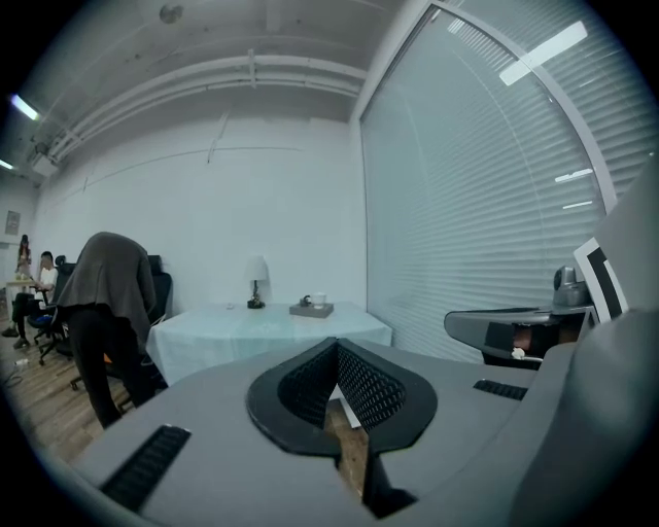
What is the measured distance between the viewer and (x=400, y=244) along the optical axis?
747 millimetres

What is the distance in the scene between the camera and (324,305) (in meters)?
1.001

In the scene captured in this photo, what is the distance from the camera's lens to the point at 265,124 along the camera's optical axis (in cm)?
115.2

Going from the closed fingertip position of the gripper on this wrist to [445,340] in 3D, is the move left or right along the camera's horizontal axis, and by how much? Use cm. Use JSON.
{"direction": "right", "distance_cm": 40.5}

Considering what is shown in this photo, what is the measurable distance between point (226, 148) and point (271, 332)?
1.592 meters

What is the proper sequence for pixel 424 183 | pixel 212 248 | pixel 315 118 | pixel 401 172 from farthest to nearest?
pixel 315 118, pixel 212 248, pixel 401 172, pixel 424 183

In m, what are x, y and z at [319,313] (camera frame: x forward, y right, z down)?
(0.909, -0.078, 0.304)

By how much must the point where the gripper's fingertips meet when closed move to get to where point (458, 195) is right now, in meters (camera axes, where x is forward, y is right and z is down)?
(0.314, 0.424, -0.288)

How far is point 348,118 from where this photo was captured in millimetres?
1334

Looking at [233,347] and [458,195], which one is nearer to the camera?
[458,195]

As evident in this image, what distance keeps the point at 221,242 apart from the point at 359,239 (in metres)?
1.084

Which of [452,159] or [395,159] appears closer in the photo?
[452,159]

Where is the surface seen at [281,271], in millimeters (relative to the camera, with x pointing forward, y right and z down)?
(1198, -405, 65)

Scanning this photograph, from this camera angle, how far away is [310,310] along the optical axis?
0.925 metres

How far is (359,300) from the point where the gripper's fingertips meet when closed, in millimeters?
1072

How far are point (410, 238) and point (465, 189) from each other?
1.045 feet

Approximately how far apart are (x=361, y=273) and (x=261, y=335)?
0.761m

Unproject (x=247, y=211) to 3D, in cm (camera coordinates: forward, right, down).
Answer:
(113.2, -68.7, -41.7)

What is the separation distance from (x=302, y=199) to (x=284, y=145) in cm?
58.0

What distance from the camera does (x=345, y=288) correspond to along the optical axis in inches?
52.23

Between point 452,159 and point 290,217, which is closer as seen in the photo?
point 452,159

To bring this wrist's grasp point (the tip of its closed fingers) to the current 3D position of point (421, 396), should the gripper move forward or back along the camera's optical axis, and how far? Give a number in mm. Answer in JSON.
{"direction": "back", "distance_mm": 67}

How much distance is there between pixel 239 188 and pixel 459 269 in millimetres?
1519

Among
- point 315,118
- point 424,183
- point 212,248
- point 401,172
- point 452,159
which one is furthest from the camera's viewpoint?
point 315,118

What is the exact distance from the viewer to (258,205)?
1155 millimetres

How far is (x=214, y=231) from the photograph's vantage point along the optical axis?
1.063 m

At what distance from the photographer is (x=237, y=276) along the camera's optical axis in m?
1.108
